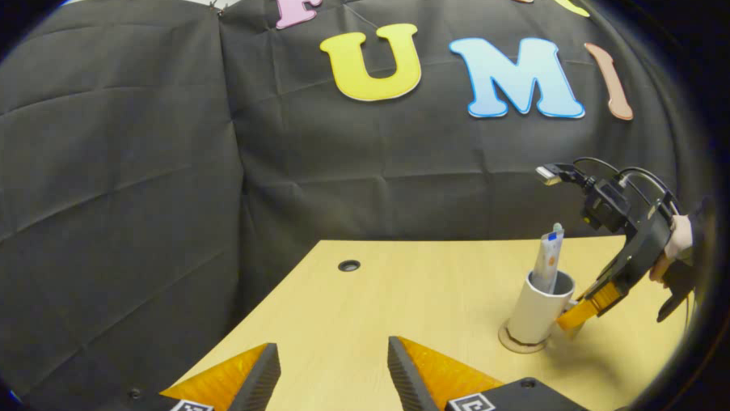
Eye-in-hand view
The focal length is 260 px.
Question: How far back from the lens is the desktop at (376, 294) in millimetres?
Answer: Estimated at 540 mm.

Question: If I'm looking through this camera, how far away is the spot at pixel (500, 189) in millimetres?
Answer: Somewhere near 765 mm.

Question: How far are the desktop at (376, 294) and the spot at pixel (496, 271) from each other in millimetres?
Answer: Close to 311 mm.

Question: the depth at the spot at pixel (496, 271) in millimetres?
Answer: The camera is 570 mm from the spot at pixel (496, 271).

Question: If you measured from the camera, would the spot at pixel (393, 57) or the spot at pixel (445, 256) be closer?
Answer: Looks like the spot at pixel (445, 256).

Question: Say which is more distant from the camera: the spot at pixel (194, 401) or the spot at pixel (278, 206).
Answer: The farther one is the spot at pixel (278, 206).

Question: What's the z-distance of the spot at pixel (123, 324) from the camera in millimetres?
Answer: The camera is 422 mm from the spot at pixel (123, 324).

